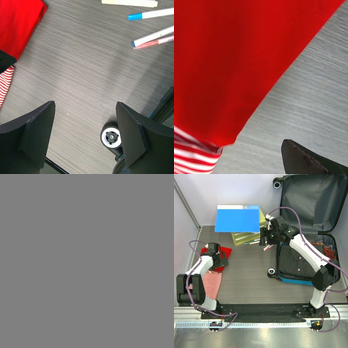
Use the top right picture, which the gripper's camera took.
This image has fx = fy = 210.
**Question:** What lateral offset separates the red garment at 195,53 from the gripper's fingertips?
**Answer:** 2.3 centimeters left

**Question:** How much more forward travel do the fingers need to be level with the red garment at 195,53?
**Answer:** 4.9 centimeters

